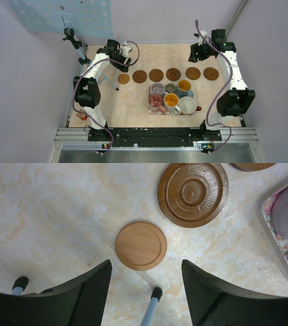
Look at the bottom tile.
Not the length, the width: how wide is the lighter coaster seen at (x=140, y=246) (mm)? No need to be exact. Write numbers in words.
Ninety millimetres.
